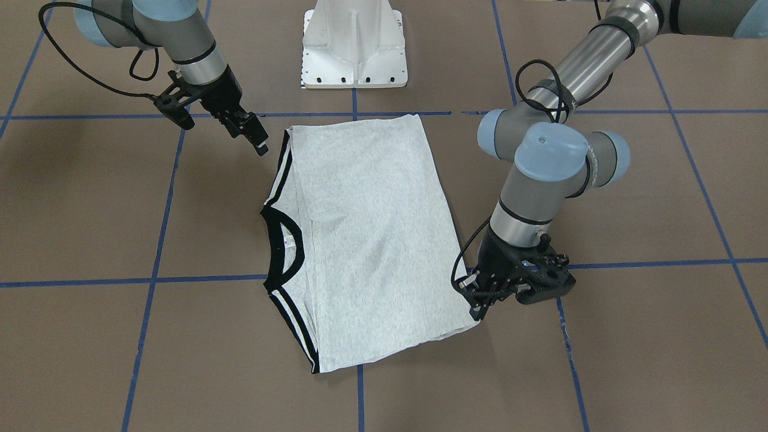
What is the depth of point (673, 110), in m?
1.05
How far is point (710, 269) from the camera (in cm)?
87.5
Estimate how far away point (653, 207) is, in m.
0.93
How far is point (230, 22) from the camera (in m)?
1.11
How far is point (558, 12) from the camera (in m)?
1.19
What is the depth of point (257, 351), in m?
0.76
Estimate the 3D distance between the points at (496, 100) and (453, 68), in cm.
14.2
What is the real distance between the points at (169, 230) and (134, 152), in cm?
21.9
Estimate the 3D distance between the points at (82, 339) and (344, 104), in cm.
72.2
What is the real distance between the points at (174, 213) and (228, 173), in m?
0.14
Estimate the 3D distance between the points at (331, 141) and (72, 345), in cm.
63.6
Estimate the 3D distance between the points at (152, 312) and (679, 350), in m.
1.01
